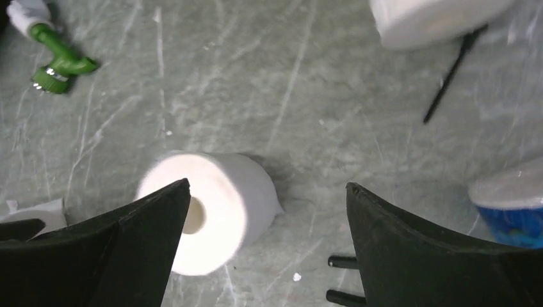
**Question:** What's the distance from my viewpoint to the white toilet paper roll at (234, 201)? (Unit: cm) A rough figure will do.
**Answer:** Close to 24 cm.

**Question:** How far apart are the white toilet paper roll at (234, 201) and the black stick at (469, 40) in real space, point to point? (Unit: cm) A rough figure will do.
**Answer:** Best guess: 28 cm.

